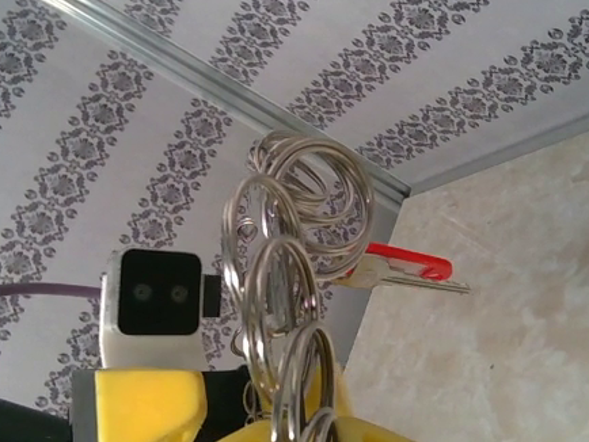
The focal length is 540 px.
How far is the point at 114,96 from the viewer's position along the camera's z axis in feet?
2.599

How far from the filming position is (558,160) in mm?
586

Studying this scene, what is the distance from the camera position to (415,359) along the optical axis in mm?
642

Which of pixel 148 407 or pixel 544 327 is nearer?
pixel 148 407

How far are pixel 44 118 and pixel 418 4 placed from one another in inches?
20.36

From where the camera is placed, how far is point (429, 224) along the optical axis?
774 millimetres

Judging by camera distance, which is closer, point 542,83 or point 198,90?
point 542,83

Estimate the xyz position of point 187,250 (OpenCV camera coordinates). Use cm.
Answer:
(-15.8, 4.4, 79.6)

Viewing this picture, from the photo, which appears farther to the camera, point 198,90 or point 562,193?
point 198,90

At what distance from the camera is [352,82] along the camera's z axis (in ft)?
2.396

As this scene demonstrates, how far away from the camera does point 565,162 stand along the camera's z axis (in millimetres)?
576

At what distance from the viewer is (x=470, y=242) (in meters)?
0.663

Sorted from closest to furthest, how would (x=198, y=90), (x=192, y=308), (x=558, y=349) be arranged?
(x=192, y=308) → (x=558, y=349) → (x=198, y=90)

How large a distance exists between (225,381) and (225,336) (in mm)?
556

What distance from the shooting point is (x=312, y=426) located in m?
0.081

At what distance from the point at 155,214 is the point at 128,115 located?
0.496 ft

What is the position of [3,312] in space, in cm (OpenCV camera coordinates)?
(-37.6, 11.9, 68.8)

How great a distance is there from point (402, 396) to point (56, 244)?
0.497 metres

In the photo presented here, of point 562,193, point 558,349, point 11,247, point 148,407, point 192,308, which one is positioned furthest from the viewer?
point 11,247

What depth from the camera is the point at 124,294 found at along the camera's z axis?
9.47 inches

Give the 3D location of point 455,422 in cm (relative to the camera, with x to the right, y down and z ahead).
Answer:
(16.5, 20.6, 53.2)

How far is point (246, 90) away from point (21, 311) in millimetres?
453

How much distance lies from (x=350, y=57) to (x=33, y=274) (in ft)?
1.651
